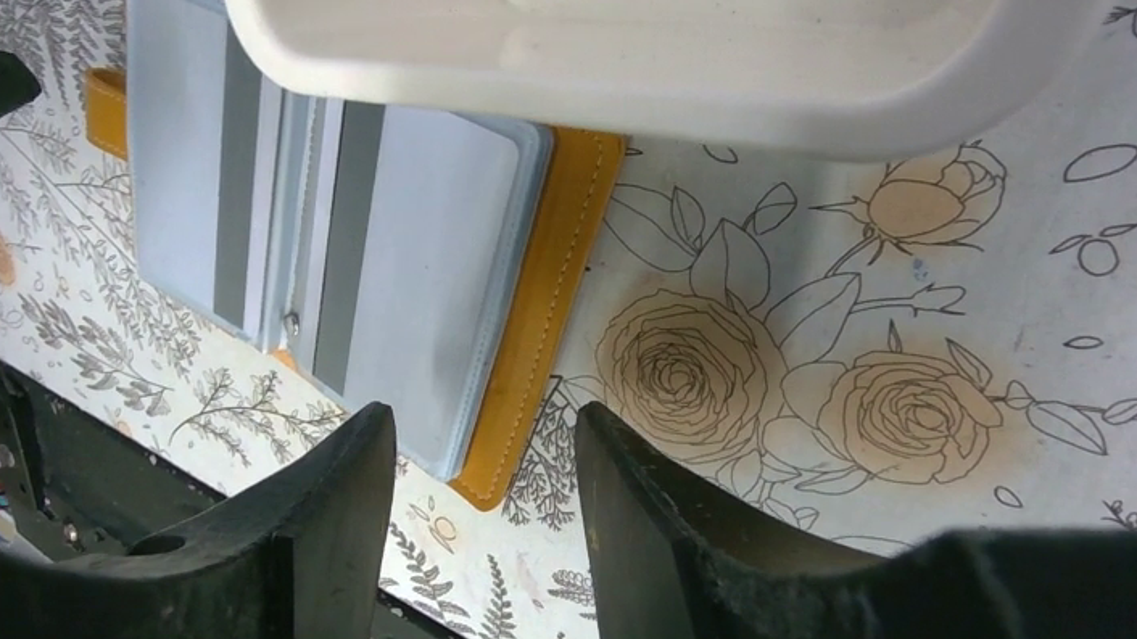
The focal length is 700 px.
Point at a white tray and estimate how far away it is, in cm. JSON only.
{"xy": [835, 47], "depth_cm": 10.7}
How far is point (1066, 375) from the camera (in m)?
0.11
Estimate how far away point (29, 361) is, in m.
0.33
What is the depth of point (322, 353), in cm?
19.6
